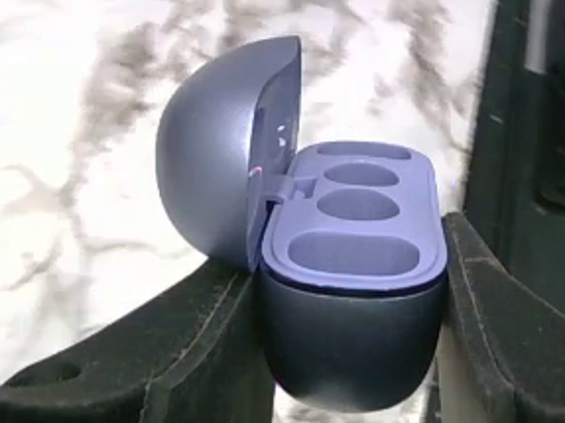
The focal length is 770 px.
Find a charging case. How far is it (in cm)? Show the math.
Position in the image: (333, 223)
Opposite edges: (213, 59), (422, 376)
Size in pixels = sqrt((422 - 213)^2 + (376 - 59)^2) = 380 px
Real size ≈ 5.4 cm
Depth = focal length * real size / size in pixels = 770 * 5.4 / 380 = 10.9 cm
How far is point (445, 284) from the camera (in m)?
0.109
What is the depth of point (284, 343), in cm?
10.6
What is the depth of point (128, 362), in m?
0.080
